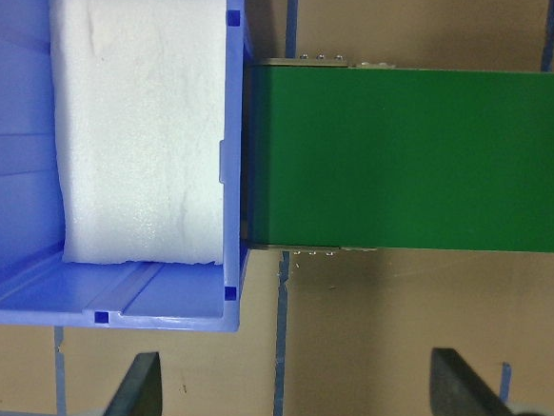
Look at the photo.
[request] How far forward until the jaws are level with the foam (centimeters)?
[reply] 25.3 centimeters
[request] Which vertical way does the arm shift, in its camera's picture, to aim straight at the foam?
[reply] up
[request] Is the foam located on the left relative to the gripper in this image?
[reply] yes
